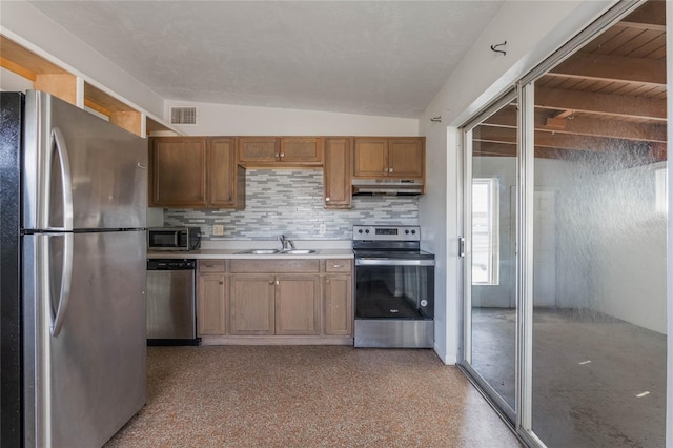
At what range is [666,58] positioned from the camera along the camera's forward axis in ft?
3.13

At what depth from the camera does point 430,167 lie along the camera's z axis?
309cm

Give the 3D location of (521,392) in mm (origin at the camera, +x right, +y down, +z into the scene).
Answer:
(1025, 938, 1717)

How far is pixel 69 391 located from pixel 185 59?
2.30 m

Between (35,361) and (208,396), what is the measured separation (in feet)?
3.83

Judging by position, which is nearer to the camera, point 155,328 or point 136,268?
point 136,268

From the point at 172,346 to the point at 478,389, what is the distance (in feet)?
9.01

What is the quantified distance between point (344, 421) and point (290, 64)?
8.33 ft

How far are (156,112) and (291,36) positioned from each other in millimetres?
2003

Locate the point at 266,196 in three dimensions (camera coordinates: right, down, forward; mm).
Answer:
(-808, -322, 3568)

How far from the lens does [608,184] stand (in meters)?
1.19

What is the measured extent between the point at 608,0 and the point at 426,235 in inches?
92.7

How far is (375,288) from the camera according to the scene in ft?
9.86

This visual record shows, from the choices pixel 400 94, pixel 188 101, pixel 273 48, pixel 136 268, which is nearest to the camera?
pixel 136 268

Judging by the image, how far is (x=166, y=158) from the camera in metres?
3.25

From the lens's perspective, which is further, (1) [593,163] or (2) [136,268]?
(2) [136,268]

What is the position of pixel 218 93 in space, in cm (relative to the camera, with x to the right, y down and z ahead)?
(-119, -132, 312)

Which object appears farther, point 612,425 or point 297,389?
point 297,389

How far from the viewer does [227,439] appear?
68.6 inches

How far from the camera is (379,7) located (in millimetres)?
1709

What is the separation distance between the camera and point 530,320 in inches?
65.3

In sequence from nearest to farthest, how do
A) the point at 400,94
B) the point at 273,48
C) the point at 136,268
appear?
the point at 136,268, the point at 273,48, the point at 400,94

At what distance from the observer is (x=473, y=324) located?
2.45 m
